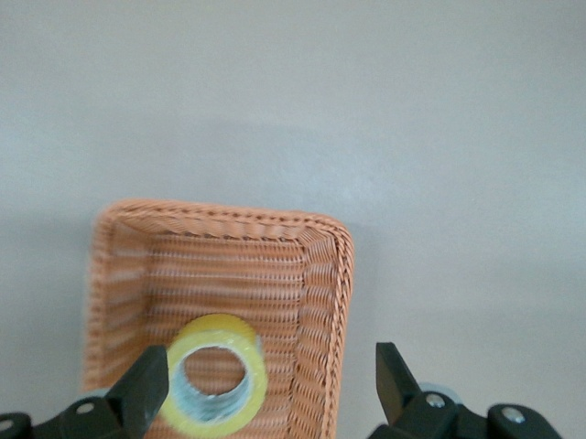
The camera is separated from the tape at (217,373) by 39.8 centimeters.
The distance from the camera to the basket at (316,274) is 38.5 centimeters.
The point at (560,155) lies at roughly 43.5 centimeters from the camera.
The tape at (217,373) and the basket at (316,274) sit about 16.0 centimeters from each other.
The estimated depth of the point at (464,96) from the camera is 41.6 centimeters.
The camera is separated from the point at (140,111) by 37.4 centimeters.
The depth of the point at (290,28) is 38.9 centimeters.
